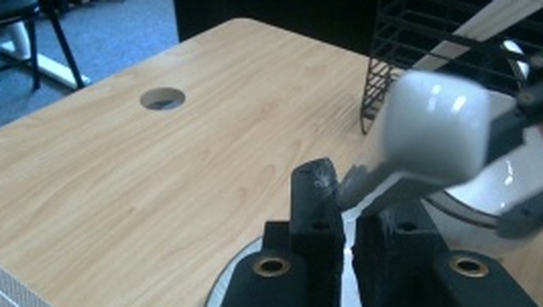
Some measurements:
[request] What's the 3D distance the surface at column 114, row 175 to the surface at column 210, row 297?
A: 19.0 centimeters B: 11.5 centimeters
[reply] A
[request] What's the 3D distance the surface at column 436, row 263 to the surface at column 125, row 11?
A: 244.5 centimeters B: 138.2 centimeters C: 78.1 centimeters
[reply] A
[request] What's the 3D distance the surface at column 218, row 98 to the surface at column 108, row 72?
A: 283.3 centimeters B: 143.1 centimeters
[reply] B
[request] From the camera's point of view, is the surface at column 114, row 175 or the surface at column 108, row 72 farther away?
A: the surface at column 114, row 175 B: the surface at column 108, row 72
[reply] B
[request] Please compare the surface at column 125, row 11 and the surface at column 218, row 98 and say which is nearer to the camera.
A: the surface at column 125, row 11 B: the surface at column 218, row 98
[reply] B
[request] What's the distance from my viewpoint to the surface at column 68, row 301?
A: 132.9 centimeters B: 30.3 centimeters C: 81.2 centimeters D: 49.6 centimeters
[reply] B
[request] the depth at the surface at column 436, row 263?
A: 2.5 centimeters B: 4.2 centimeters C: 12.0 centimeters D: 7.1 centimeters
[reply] D
